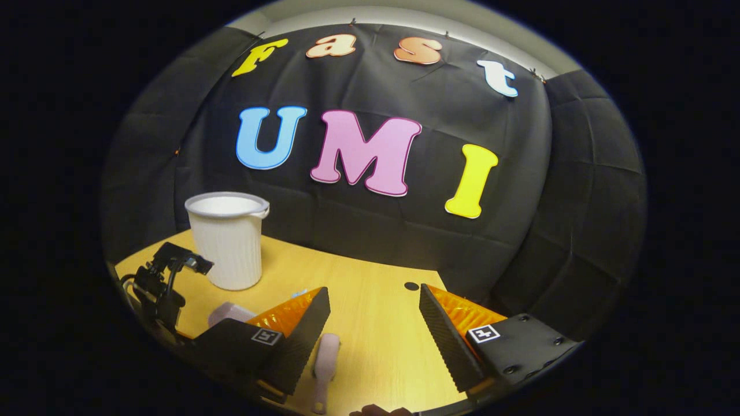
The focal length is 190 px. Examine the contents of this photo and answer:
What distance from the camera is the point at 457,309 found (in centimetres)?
9.5

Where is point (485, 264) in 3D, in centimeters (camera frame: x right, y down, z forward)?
(49.6, 25.8, 66.4)

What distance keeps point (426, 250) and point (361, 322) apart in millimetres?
388

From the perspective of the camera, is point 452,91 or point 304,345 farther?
point 452,91

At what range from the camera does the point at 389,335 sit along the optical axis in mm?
354

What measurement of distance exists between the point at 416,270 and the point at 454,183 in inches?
15.94

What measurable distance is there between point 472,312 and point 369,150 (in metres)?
0.569

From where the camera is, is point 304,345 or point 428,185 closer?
point 304,345

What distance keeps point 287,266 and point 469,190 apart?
0.699 m

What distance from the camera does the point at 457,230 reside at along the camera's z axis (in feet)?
2.093

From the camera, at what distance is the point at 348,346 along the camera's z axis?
0.985 ft

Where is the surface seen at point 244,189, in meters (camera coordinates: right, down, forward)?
(-0.502, -0.106, 0.605)

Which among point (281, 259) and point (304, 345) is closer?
point (304, 345)

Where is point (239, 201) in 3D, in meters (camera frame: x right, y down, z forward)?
(-0.360, -0.033, 0.412)

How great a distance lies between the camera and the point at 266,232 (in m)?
0.659

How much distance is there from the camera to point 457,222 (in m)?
0.631

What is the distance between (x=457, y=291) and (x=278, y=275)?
729mm

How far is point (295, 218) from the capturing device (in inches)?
25.06

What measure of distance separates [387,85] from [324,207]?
557 millimetres

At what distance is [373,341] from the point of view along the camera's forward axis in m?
0.327

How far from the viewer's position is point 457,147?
570mm
